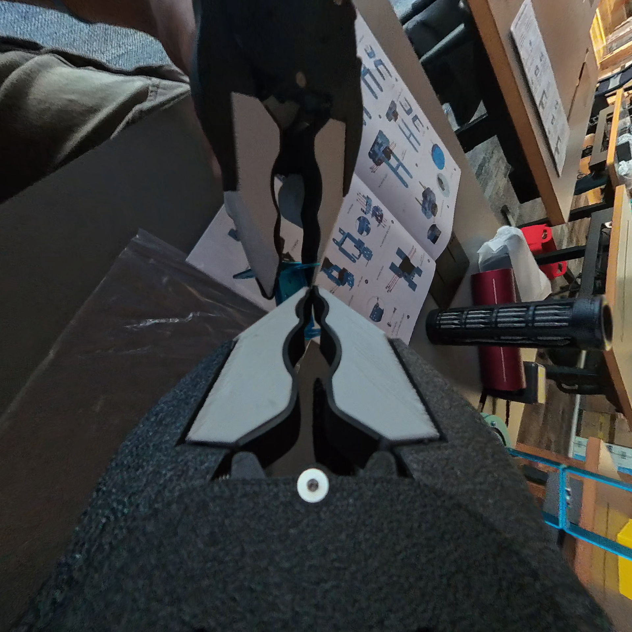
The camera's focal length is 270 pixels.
**Question:** What's the camera depth reading for point (514,397)?
**Answer:** 488 mm

**Question:** What's the camera depth reading for point (461,222)?
**Answer:** 474 mm

**Question:** What's the camera depth reading for point (29,595)?
**Answer:** 157 mm

**Question:** What's the camera depth reading for point (604,511)?
**Answer:** 880 mm

